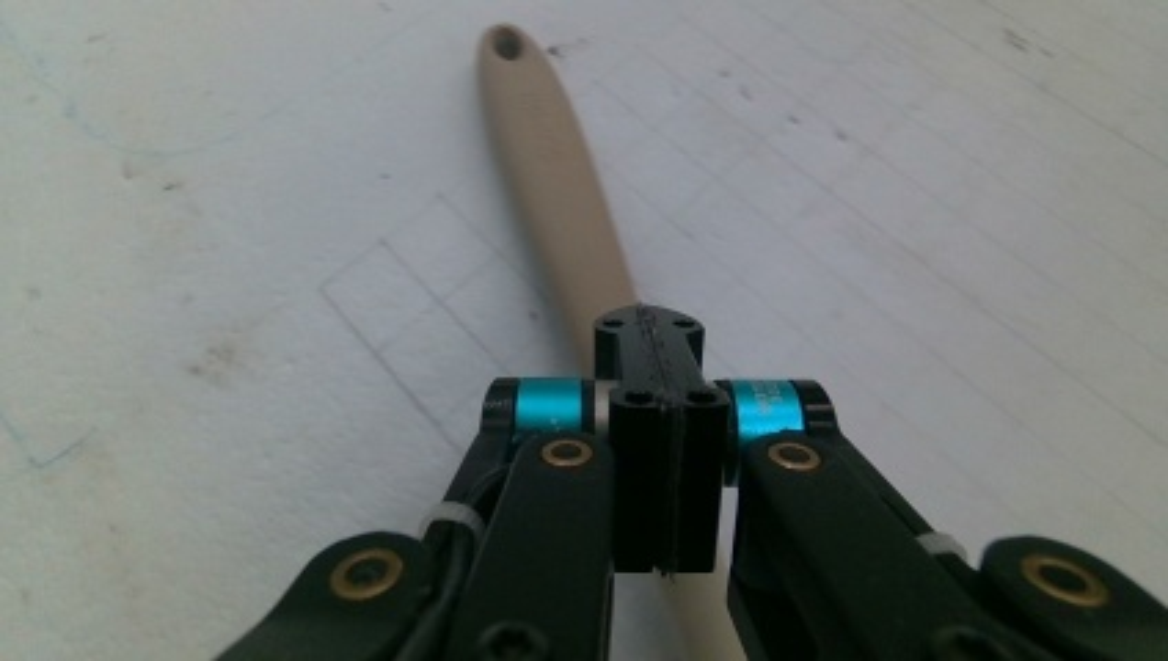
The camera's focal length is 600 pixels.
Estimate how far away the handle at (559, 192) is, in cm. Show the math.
True size ≈ 2.3 cm
Endpoints: (518, 208), (598, 179)
Apparent size = √((598 − 518)² + (208 − 179)²) = 85 px
Depth = focal length × true size / apparent size = 600 × 2.3 / 85 = 16.2 cm
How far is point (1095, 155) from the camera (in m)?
0.171
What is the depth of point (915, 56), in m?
0.185
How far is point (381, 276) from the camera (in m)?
0.153
